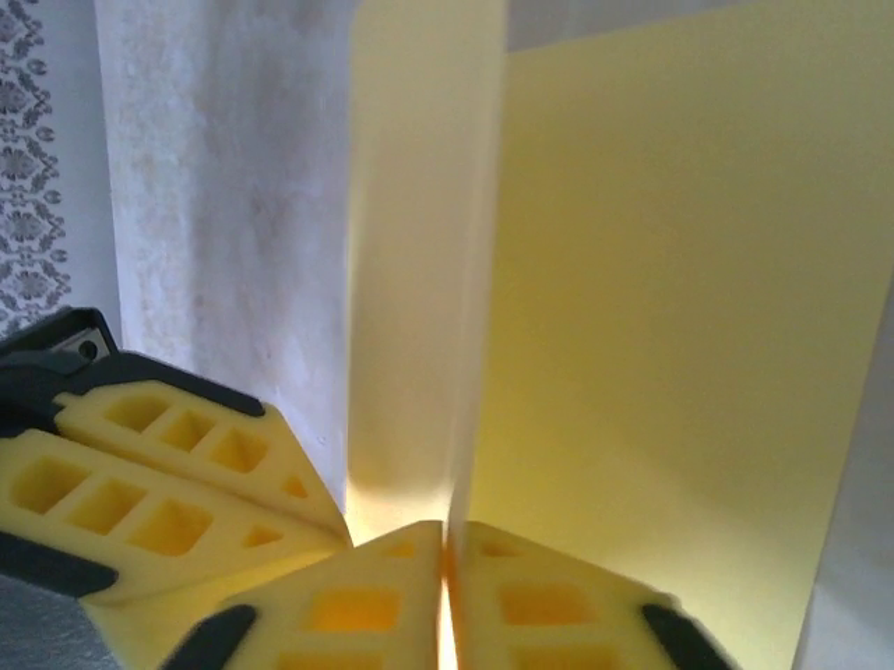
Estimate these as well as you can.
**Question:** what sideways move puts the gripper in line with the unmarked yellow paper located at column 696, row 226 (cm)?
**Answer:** 4.3 centimetres to the right.

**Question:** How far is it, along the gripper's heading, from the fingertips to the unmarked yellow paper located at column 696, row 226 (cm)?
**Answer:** 2.7 centimetres.

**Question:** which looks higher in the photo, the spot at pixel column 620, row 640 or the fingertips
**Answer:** The fingertips.

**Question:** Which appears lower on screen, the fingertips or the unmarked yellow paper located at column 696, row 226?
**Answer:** The fingertips.

